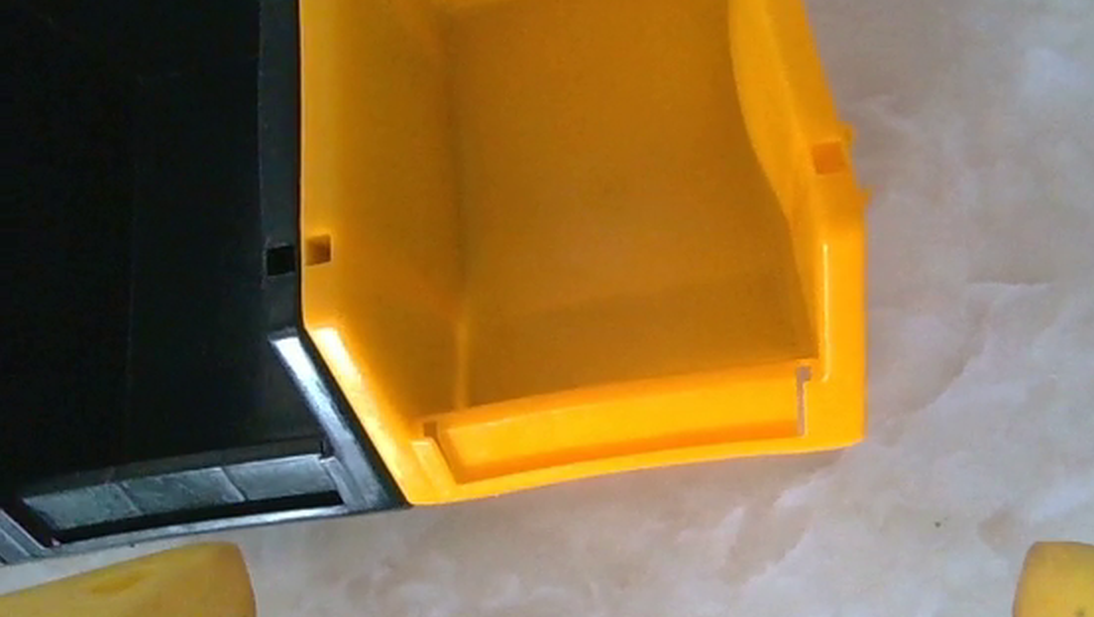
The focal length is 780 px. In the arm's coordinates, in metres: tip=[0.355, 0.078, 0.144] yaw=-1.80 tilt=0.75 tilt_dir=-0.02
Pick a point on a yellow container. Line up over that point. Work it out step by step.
Yellow container: pixel (621, 161)
Spot straight below the gripper: (720, 540)
Gap right in the image ≈ -0.027 m
Gap up in the image ≈ 0.116 m
Image right, in the arm's axes = (cos(yaw), sin(yaw)) = (cos(-1.80), sin(-1.80)) = (-0.227, -0.974)
Image up, in the arm's axes = (-sin(yaw), cos(yaw)) = (0.974, -0.227)
Move = gap right × image right + gap up × image up = -0.027 × (-0.227, -0.974) + 0.116 × (0.974, -0.227) = (0.119, 0.000) m
Target = tip + move = (0.355, 0.078) + (0.119, 0.000) = (0.474, 0.078) m
Distance to move = √(0.119² + 0.000²) = 0.119 m
Lined up already (within 0.02 m)? 0.119 ≥ 0.02, so no
